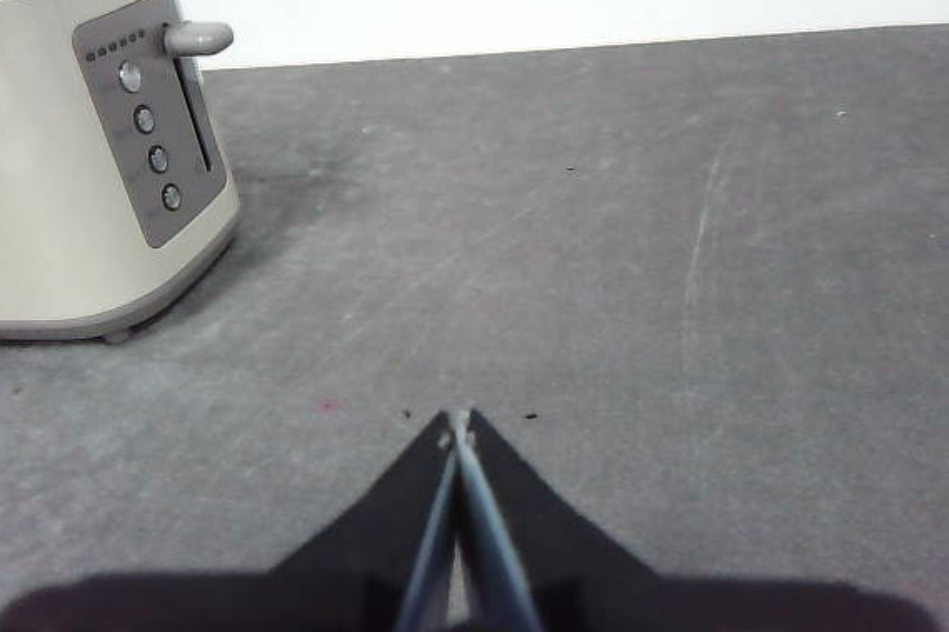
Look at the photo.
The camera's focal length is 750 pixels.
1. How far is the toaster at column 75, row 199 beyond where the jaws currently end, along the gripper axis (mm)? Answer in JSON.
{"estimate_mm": 228}
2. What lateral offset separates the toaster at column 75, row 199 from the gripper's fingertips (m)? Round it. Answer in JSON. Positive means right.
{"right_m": -0.17}
